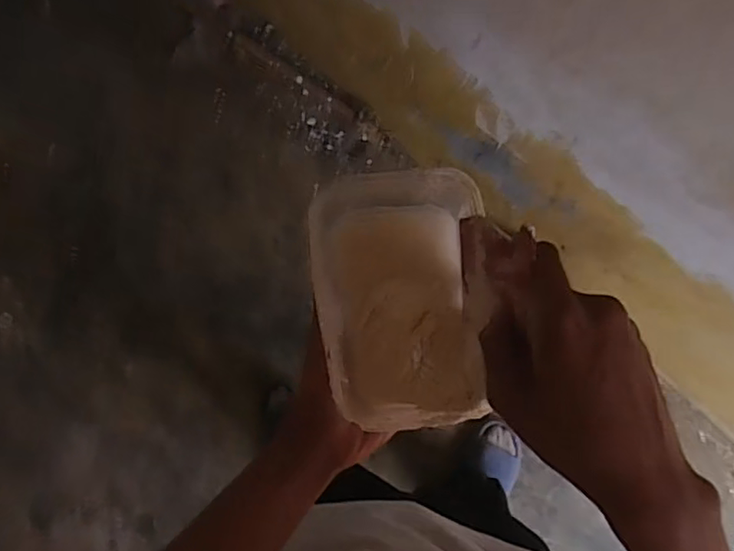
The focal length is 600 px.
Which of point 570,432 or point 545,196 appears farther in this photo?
point 545,196

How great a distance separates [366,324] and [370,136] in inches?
42.30

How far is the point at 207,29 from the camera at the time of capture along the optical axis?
4.898 ft

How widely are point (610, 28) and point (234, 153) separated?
103.7 cm

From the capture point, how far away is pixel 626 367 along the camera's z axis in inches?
12.07

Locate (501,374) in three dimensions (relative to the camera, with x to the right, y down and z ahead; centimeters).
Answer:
(7.3, 5.4, 33.3)

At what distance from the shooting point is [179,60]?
1.503 m

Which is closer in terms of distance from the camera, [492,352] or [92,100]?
[492,352]

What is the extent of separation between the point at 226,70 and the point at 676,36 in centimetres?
114.7

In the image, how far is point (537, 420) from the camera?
12.57 inches

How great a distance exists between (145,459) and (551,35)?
121.4 cm

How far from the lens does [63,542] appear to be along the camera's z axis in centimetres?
132.8

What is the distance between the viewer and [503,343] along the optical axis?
1.130 feet

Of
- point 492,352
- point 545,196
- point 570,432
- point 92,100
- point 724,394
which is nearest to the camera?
point 570,432

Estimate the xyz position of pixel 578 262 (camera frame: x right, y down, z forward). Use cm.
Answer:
(40.8, -2.4, 119.3)

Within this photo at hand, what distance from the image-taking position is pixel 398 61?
3.719 ft

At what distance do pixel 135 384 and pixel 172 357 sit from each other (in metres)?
0.106

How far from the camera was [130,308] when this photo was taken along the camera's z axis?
4.686 ft

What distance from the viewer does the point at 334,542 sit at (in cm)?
45.5

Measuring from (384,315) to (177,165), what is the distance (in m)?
1.196

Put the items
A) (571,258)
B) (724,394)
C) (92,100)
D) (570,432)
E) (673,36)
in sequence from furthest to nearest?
(92,100) > (724,394) > (571,258) > (673,36) > (570,432)

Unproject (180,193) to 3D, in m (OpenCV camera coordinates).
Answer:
(-0.468, -0.207, 1.483)

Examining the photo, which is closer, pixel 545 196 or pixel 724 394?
pixel 545 196
